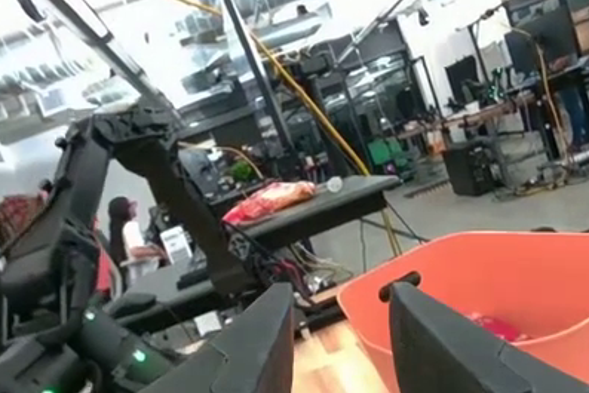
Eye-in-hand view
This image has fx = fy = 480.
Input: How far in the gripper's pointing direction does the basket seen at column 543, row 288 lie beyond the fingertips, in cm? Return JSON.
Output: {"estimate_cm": 32.3}
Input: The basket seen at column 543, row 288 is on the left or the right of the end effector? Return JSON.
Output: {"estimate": "right"}
